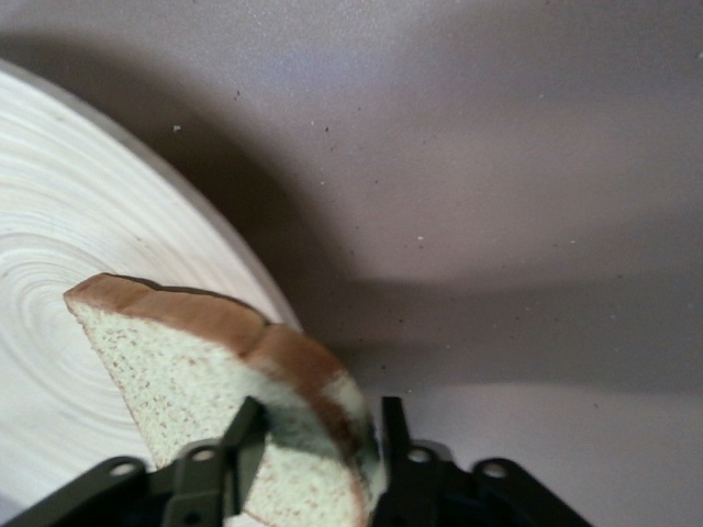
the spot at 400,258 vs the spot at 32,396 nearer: The spot at 400,258
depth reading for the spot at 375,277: 17.1 centimetres
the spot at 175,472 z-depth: 11.2 centimetres
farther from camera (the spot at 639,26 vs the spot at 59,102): The spot at 59,102
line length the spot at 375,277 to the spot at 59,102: 12.2 centimetres
